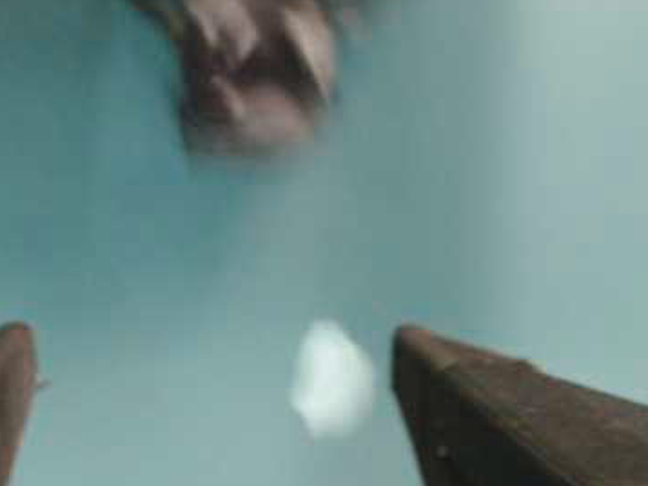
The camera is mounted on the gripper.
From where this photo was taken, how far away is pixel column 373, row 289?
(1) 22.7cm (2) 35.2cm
(1)
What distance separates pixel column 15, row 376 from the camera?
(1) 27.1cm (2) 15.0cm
(2)
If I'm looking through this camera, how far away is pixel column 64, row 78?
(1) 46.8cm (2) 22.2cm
(2)
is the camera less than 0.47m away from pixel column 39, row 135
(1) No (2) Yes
(2)
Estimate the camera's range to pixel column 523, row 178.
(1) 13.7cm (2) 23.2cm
(2)
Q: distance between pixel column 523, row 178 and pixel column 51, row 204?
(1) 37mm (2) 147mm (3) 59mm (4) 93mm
(4)
